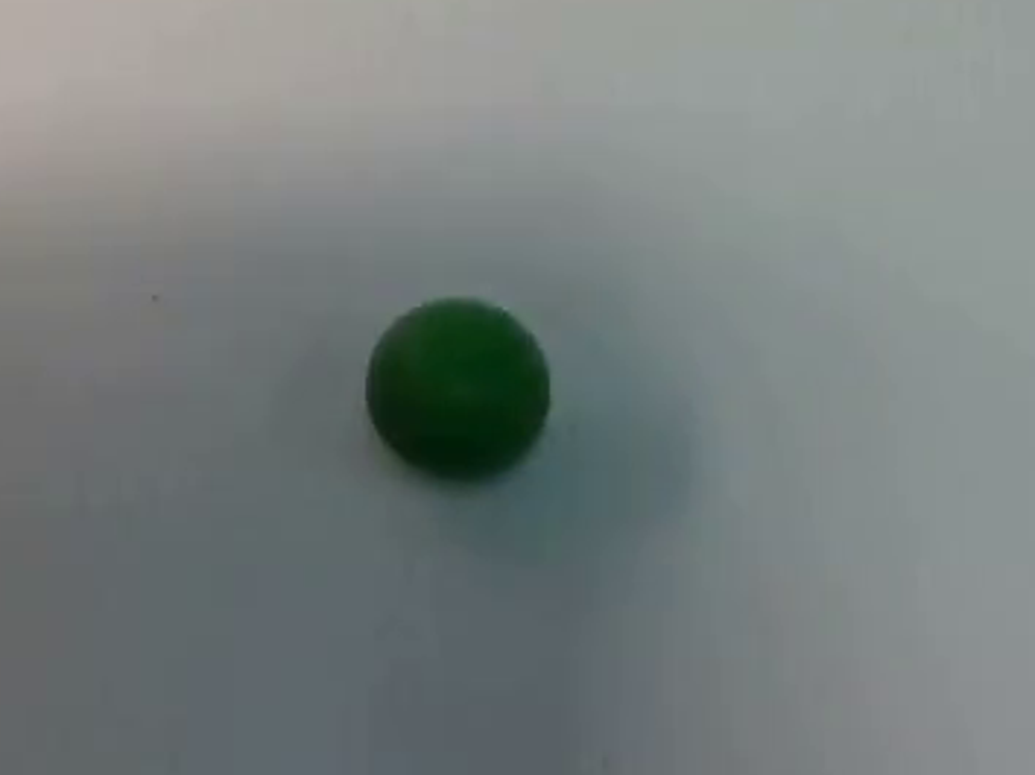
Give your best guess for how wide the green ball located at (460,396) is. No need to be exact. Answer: Somewhere near 4 centimeters.
